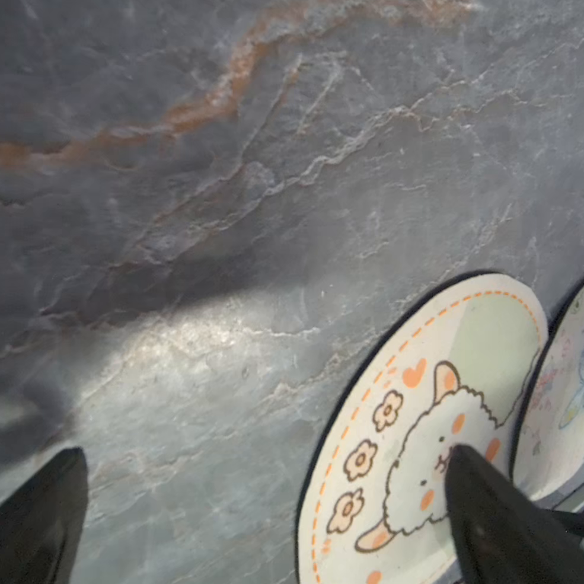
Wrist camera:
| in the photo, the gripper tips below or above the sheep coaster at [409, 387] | below |
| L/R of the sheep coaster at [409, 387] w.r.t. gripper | right |
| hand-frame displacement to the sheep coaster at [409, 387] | right by 0.067 m, down by 0.041 m and forward by 0.065 m |
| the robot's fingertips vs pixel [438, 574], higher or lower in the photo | higher |
